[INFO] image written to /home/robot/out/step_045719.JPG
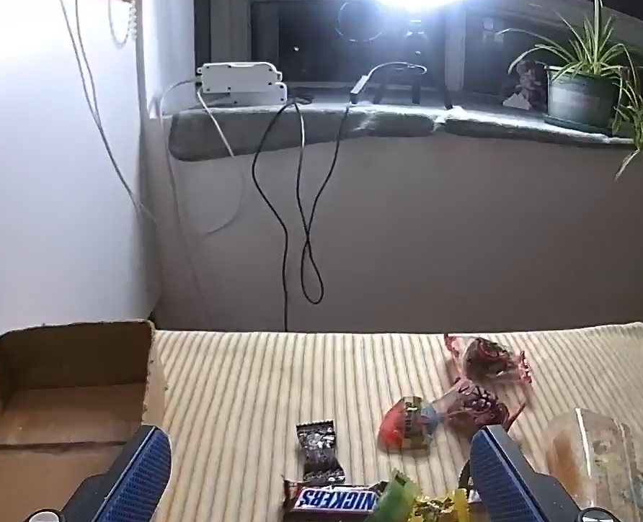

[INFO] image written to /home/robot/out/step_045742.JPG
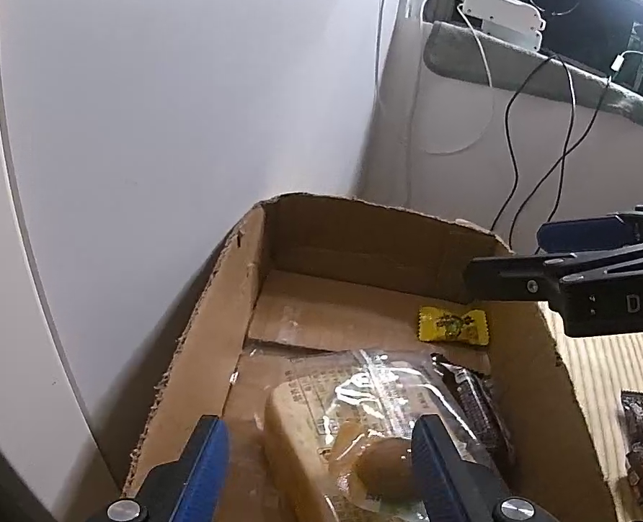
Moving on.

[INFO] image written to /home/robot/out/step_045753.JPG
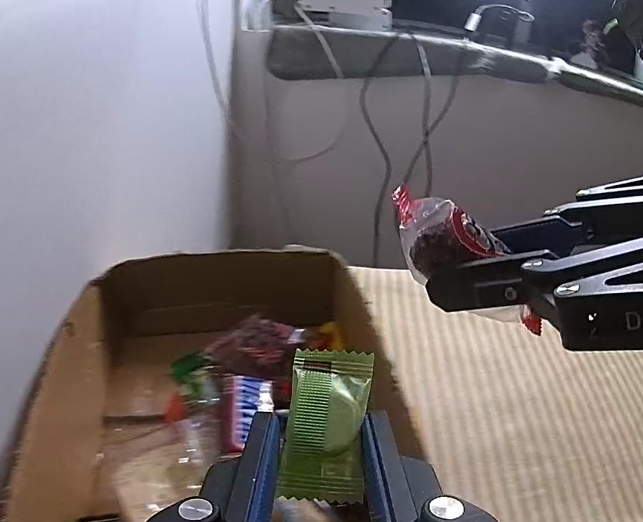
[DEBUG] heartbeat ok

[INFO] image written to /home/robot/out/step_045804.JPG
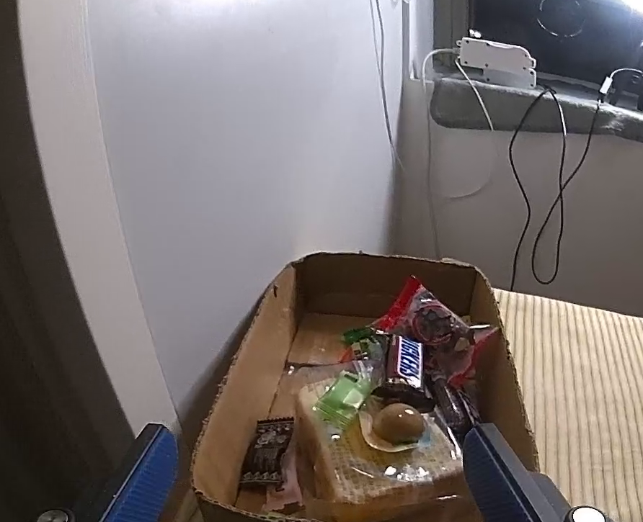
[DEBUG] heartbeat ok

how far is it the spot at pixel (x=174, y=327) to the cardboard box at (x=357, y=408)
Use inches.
4.6
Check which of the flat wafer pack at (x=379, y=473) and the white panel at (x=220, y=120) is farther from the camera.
white panel
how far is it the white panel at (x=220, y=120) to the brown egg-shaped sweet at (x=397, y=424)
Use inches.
8.2
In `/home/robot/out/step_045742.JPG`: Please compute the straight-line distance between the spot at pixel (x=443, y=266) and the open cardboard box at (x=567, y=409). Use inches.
6.0
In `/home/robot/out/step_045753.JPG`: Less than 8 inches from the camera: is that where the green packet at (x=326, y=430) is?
Yep
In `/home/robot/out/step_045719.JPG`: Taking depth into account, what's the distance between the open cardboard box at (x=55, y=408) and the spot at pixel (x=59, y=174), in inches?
10.5
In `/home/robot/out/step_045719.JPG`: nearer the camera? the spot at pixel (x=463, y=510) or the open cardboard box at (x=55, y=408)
spot at pixel (x=463, y=510)
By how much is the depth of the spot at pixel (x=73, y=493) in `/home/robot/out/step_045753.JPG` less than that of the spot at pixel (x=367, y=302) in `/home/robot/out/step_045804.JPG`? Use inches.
9.2
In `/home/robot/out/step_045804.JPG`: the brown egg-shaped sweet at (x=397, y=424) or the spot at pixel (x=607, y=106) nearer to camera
brown egg-shaped sweet at (x=397, y=424)
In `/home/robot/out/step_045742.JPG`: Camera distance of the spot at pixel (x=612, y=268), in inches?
4.8
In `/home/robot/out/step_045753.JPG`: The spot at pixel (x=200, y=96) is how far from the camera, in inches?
18.7
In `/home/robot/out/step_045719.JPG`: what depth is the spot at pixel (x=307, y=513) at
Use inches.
9.2
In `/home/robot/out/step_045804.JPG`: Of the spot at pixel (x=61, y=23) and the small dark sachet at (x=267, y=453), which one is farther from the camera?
small dark sachet at (x=267, y=453)
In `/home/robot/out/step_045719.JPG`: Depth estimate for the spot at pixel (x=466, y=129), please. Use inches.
26.1
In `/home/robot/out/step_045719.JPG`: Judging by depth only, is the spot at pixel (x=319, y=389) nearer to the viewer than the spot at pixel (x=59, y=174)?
Yep
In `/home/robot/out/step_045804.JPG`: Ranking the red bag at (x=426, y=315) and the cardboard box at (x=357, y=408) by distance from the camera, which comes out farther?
red bag
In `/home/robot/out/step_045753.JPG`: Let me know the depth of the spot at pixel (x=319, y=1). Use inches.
23.8
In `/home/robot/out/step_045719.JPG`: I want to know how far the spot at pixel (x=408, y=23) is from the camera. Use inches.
29.6
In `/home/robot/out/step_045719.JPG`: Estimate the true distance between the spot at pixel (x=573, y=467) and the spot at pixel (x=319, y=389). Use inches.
8.5
